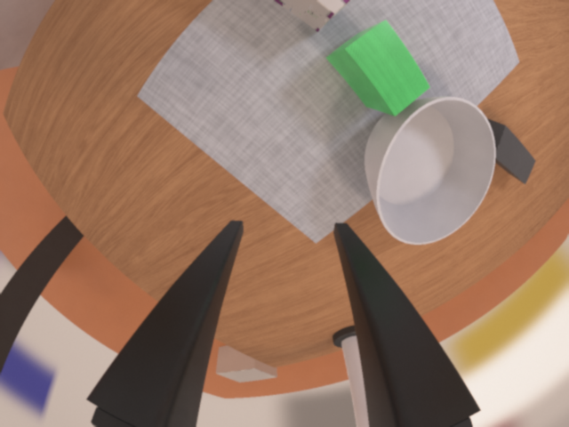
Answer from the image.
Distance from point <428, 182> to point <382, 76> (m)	0.18
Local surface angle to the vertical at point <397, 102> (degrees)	90
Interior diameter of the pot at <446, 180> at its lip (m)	0.16
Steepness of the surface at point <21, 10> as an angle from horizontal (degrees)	90
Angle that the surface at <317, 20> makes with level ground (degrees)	90
